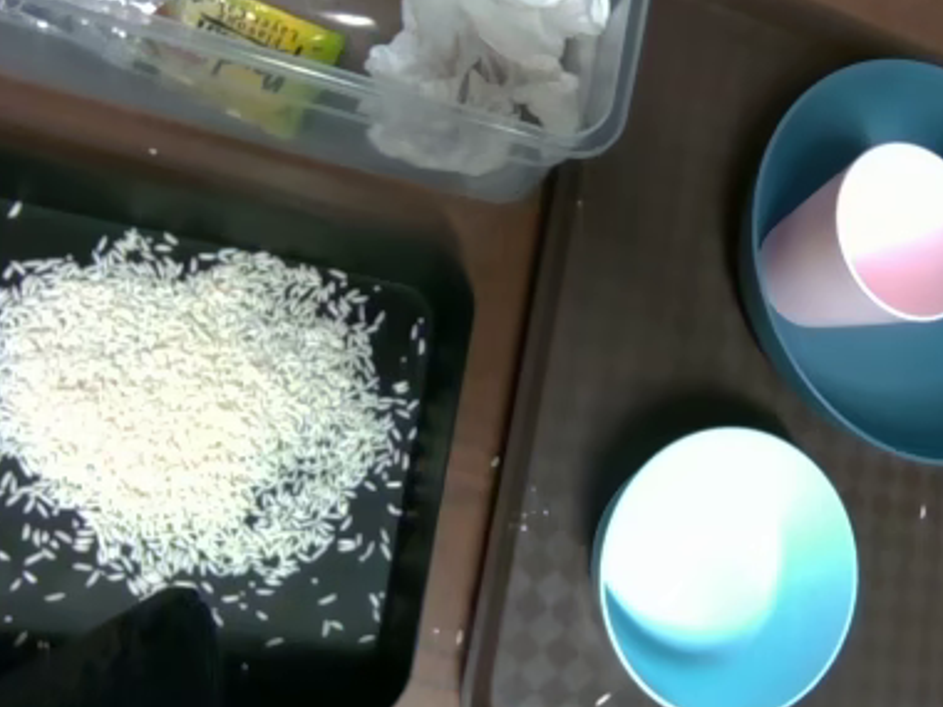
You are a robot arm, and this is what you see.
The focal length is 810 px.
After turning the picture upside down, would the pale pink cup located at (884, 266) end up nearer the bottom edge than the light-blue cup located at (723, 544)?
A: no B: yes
B
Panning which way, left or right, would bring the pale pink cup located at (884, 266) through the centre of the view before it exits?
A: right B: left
A
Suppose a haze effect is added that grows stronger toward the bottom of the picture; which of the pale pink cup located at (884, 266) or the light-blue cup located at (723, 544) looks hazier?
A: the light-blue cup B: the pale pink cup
A
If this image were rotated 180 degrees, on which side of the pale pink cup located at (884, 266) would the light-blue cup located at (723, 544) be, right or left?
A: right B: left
A
